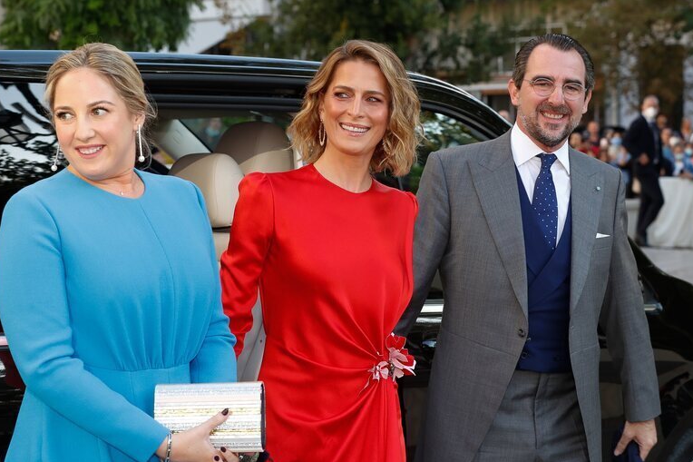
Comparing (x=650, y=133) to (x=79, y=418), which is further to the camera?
(x=650, y=133)

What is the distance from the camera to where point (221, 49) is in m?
27.6

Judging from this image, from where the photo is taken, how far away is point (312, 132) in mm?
2991

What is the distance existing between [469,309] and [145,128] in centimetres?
109

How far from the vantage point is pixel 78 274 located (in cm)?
213

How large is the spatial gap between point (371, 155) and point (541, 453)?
3.19ft

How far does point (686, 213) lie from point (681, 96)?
19.0 m

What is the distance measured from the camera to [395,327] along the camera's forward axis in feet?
9.79

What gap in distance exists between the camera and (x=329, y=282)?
2776 mm

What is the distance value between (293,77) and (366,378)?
1.01 m

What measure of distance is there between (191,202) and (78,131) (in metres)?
0.33

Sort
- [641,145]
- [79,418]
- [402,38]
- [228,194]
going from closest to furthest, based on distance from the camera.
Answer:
[79,418] → [228,194] → [641,145] → [402,38]

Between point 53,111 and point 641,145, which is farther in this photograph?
point 641,145

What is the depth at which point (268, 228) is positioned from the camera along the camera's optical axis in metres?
2.78

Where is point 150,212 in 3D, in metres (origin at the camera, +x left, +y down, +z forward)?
(0.43, -0.04, 2.29)

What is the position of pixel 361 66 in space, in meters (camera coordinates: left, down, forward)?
(-0.04, -0.45, 2.88)

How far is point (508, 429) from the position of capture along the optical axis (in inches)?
119

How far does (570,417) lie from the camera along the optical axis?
3.07m

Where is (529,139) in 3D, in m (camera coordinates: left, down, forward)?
(-0.53, -0.27, 3.11)

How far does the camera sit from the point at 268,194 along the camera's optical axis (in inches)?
110

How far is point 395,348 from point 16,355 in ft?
3.60

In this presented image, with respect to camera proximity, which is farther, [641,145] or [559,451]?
[641,145]

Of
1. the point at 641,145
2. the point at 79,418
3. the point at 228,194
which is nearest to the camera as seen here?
the point at 79,418
